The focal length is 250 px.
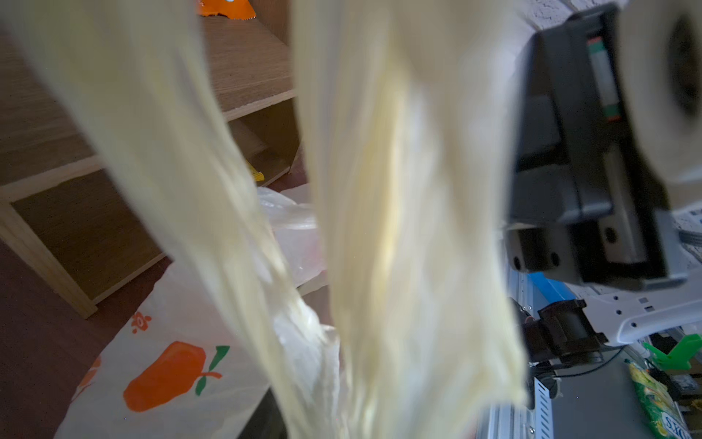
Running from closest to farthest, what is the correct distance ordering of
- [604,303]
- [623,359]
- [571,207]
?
[571,207]
[604,303]
[623,359]

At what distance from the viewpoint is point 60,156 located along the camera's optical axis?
0.138m

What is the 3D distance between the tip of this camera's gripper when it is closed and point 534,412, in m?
0.516

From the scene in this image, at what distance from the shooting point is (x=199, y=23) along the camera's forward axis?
0.259 meters

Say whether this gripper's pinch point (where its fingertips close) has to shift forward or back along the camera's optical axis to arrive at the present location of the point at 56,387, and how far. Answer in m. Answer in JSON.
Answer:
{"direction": "forward", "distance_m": 0.111}

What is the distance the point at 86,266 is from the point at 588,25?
15.20 inches

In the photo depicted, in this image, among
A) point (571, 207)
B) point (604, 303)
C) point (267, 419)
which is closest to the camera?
point (267, 419)

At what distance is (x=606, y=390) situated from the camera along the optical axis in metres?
0.533

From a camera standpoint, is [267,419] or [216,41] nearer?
[267,419]

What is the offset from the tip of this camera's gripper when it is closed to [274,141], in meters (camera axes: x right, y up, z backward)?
(-0.119, 0.191, -0.329)

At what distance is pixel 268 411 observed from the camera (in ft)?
0.210

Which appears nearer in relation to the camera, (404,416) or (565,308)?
(404,416)

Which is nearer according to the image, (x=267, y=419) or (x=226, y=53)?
(x=267, y=419)

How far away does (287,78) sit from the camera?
0.937ft

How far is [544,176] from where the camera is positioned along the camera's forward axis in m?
0.093

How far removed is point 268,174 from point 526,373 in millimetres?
568

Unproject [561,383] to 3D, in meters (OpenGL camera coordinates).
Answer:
(0.427, -0.282, -0.482)

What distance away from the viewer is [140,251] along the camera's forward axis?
266 mm

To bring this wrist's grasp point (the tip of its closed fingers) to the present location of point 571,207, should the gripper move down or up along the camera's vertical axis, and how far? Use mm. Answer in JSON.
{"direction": "up", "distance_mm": 58}

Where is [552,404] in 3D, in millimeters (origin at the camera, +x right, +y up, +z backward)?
(374, -293, -442)

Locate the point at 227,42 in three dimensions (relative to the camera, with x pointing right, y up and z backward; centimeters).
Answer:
(-12.8, 18.9, -26.8)

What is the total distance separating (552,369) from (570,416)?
0.263 feet

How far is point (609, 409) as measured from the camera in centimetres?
50.4

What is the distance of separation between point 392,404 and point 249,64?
0.313 meters

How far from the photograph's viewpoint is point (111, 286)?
0.241 meters

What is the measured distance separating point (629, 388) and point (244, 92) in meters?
0.956
